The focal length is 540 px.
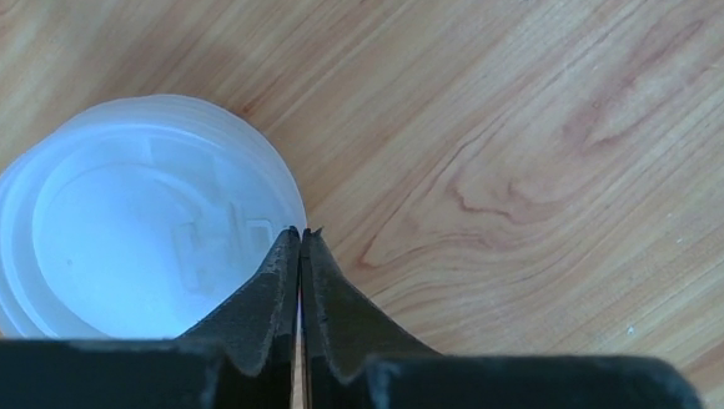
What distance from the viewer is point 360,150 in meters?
0.183

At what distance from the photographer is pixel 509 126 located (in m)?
0.179

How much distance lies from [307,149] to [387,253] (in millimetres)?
47

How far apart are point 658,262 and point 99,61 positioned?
20.2 cm

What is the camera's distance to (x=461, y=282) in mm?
196

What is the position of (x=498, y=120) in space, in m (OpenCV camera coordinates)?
(0.044, -0.027, 0.178)

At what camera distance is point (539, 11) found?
0.550 ft

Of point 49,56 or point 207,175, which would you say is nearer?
point 207,175

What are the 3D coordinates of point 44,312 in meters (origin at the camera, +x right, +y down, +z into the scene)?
(-0.099, 0.034, 0.160)

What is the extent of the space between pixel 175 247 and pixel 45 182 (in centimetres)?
4.3

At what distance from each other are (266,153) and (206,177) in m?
0.022

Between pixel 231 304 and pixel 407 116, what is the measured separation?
10.6cm

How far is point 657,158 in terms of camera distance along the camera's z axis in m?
0.180

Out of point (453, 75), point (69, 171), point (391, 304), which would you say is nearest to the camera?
point (69, 171)

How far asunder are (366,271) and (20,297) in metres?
0.113

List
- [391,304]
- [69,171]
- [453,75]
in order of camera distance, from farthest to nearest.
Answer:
[391,304], [453,75], [69,171]

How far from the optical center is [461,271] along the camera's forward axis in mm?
195

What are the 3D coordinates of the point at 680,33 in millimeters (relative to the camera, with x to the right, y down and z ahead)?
(95, -52, 168)

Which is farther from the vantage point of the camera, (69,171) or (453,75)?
(453,75)

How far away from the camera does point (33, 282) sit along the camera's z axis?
0.518 ft

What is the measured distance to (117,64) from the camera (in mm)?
177

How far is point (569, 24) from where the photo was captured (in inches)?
6.64

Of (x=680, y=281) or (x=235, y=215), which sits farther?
(x=680, y=281)
